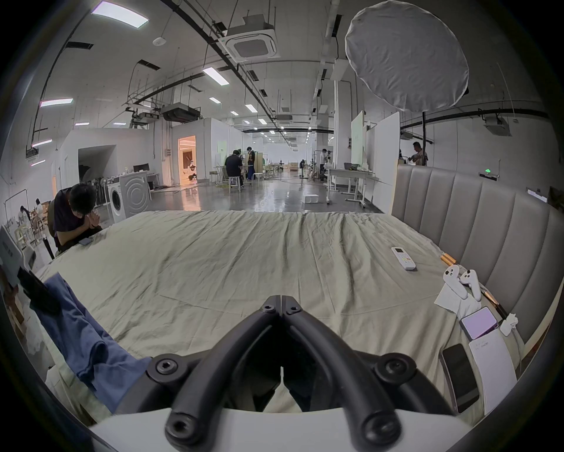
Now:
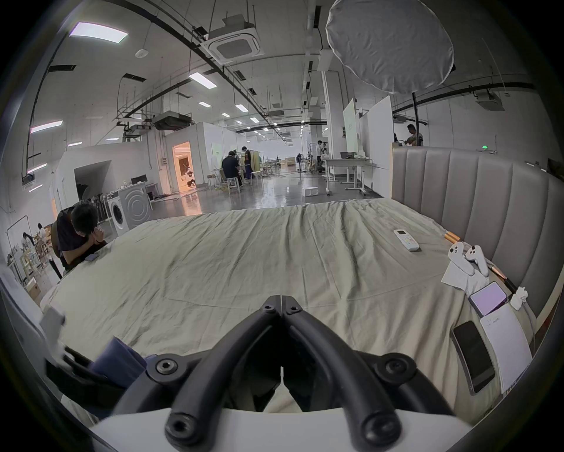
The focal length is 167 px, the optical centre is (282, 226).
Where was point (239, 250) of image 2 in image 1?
[236, 253]
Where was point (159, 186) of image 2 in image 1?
[160, 176]
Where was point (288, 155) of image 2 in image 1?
[292, 160]
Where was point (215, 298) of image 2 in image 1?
[208, 299]
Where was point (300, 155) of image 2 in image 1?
[303, 161]
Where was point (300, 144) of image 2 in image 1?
[305, 150]
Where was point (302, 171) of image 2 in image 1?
[304, 178]
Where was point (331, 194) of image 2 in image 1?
[330, 204]
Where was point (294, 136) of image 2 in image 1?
[299, 142]
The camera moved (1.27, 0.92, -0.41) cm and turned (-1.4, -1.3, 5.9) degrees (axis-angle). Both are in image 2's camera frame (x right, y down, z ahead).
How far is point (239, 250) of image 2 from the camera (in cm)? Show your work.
In image 1: (236, 253)
Lens distortion: small
Corrected for the turn = (236, 253) rotated by (1.4, 1.3, -5.9) degrees = (243, 253)
Shift in x = 243 − 239 = 4 px, too small to triangulate
Depth by eye ≈ 56.1 cm
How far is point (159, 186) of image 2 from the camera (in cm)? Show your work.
In image 1: (160, 176)
Lens distortion: too large to triangulate
Depth by eye ≈ 589.3 cm
